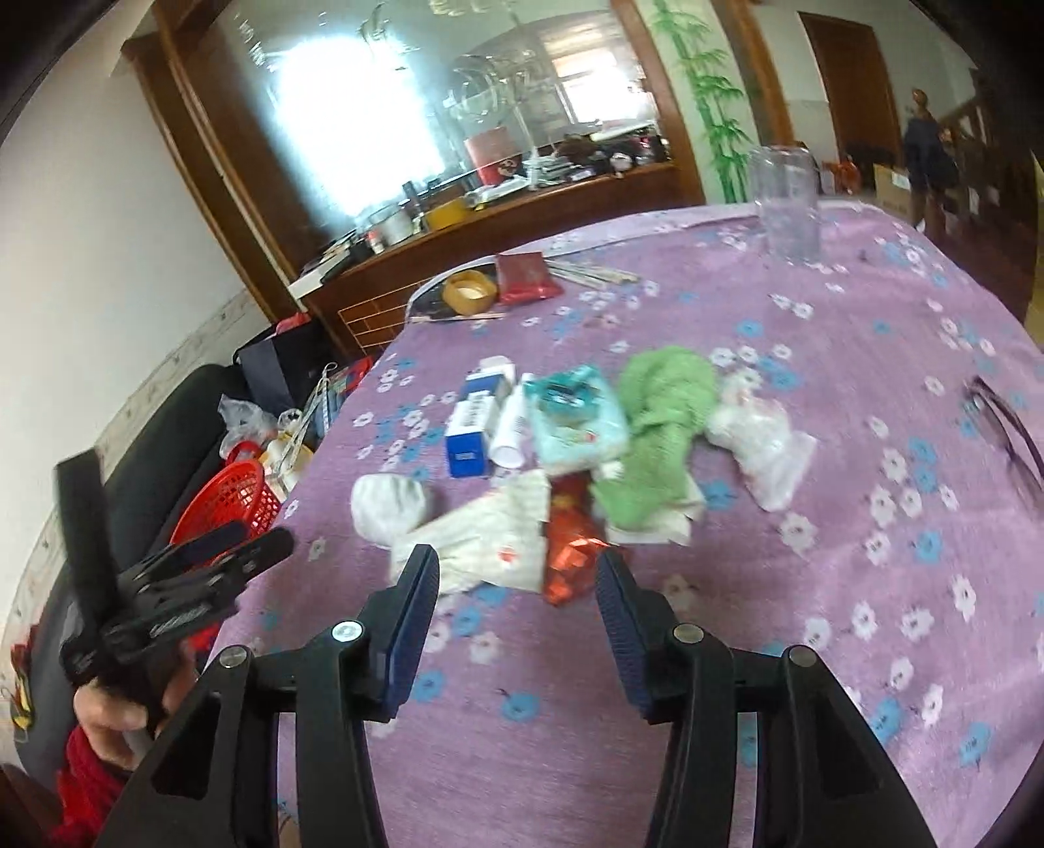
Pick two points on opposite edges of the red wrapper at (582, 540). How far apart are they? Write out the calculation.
True size ≈ 3.2 cm
Opposite edges: (546, 538), (605, 542)
Apparent size = √((605 − 546)² + (542 − 538)²) = 59 px
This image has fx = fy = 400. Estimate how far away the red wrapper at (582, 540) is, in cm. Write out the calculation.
Distance from the camera = focal length × true size ÷ apparent size = 400 × 3.2 ÷ 59 = 21.7 cm
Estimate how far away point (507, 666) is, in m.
0.198
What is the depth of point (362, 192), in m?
1.023
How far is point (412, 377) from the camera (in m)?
0.494
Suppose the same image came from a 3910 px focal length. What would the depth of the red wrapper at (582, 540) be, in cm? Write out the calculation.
Distance from the camera = focal length × true size ÷ apparent size = 3910 × 3.2 ÷ 59 = 212.1 cm
